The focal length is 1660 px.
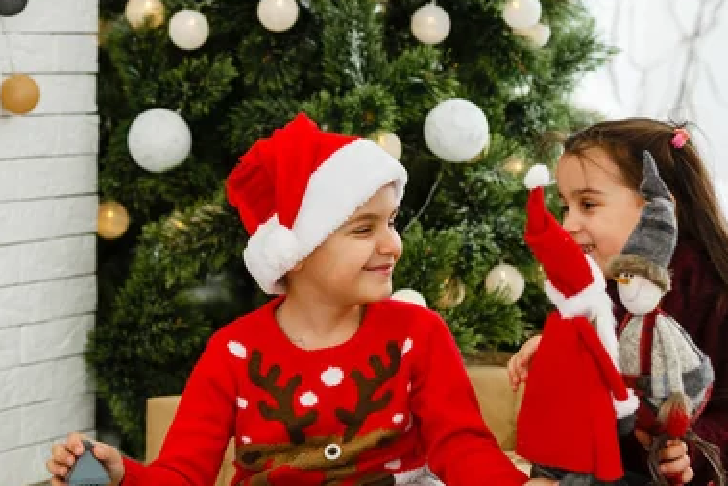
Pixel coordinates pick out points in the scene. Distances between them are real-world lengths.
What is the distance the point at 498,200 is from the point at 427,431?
821 mm

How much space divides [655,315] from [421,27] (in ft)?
3.37

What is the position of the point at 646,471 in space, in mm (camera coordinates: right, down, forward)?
(363, 294, 2134)

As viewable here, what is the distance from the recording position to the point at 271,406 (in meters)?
2.07

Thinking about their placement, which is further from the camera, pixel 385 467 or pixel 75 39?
pixel 75 39

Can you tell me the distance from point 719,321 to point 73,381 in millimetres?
1311

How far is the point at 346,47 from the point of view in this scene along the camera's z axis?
2.77 m

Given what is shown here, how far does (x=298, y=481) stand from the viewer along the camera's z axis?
2070 millimetres

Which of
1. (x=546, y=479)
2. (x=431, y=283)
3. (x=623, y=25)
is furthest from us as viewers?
(x=623, y=25)

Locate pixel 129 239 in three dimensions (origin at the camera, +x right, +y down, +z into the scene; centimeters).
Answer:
(-44, -1, 313)

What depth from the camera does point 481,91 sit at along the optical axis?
297 centimetres

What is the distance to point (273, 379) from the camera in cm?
208

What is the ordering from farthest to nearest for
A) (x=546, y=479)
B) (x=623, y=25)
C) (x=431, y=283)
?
1. (x=623, y=25)
2. (x=431, y=283)
3. (x=546, y=479)

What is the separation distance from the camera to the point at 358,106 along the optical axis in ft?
8.87

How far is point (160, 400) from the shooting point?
2672 millimetres

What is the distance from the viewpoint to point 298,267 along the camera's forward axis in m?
2.11

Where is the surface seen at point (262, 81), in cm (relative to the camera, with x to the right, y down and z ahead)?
(-18, -28, 287)

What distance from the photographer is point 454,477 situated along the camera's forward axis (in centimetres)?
202

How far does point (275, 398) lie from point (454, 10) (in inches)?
44.2

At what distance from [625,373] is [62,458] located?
66 centimetres

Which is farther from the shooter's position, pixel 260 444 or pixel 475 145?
pixel 475 145

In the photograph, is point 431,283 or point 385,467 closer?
point 385,467

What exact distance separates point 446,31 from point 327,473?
101 cm
